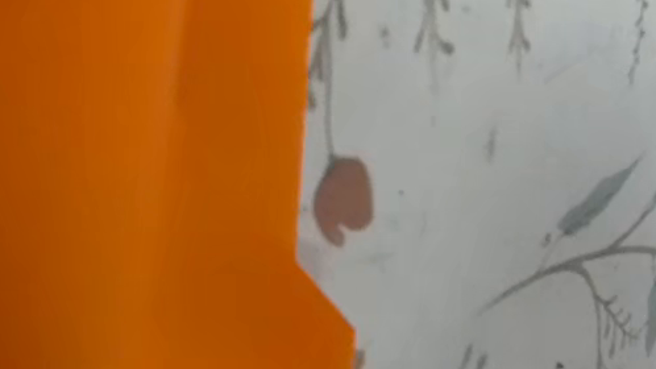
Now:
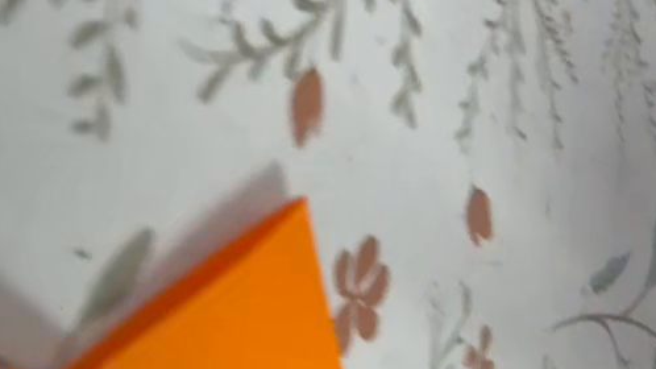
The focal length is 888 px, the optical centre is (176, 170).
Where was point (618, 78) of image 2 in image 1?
out of view
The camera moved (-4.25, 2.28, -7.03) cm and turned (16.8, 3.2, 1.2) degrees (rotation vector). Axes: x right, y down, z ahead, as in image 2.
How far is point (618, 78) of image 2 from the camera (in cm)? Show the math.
Same point in image 1: out of view, so can't triangulate
Depth by eye ≈ 20.7 cm
